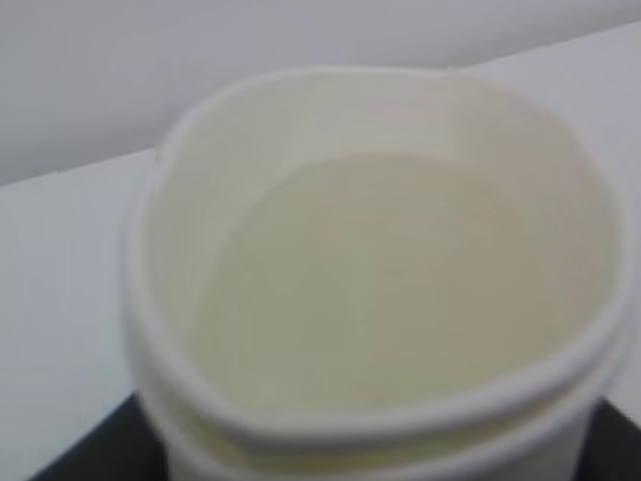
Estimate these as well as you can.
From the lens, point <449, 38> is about 38.5 centimetres away.
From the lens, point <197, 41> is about 32.6 centimetres away.
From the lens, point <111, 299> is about 23.7 centimetres away.
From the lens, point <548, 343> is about 11.6 centimetres away.
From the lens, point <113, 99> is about 32.4 centimetres away.
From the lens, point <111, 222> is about 27.6 centimetres away.
